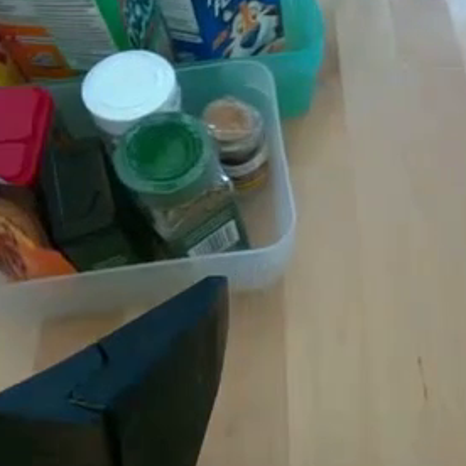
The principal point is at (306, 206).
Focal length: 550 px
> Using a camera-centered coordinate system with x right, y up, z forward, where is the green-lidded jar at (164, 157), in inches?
[-2.5, 0.8, 9.4]
